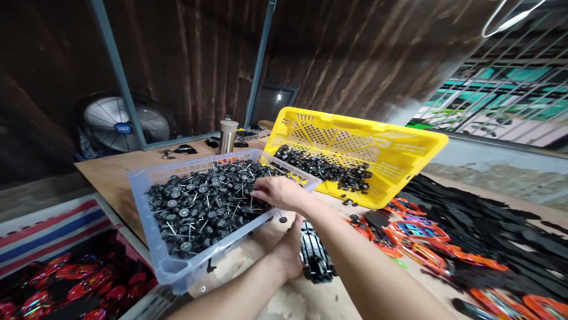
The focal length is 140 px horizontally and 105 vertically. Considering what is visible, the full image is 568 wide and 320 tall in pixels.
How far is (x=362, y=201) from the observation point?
1.948ft

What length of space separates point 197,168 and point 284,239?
333 mm

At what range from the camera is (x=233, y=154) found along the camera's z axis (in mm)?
485

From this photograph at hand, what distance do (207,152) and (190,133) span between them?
3.616ft

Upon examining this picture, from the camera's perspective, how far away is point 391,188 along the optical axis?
0.553 m

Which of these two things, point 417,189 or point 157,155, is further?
point 417,189

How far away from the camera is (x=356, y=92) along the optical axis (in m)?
1.798

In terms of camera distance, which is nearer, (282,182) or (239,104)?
(282,182)

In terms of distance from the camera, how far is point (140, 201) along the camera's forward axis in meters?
0.206

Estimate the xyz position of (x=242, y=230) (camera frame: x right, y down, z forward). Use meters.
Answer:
(-0.069, 0.154, 0.224)

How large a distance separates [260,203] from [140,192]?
0.255 metres

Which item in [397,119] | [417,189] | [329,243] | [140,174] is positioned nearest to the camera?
[329,243]

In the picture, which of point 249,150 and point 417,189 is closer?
point 249,150

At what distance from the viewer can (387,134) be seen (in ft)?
1.863

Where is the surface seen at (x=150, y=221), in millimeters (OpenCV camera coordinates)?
(-209, 131, 183)

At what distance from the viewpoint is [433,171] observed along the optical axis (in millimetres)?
2079

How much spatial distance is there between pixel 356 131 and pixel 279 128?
32.6 centimetres

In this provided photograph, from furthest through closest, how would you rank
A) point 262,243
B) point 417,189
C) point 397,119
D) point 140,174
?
point 397,119 > point 417,189 > point 262,243 > point 140,174

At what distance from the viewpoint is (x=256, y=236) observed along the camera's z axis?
1.114 feet

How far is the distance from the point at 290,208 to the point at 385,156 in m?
0.577

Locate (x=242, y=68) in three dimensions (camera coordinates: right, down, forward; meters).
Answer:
(-0.501, -1.464, 1.571)

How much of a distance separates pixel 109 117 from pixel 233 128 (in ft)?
2.364

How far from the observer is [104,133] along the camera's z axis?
23.51 inches
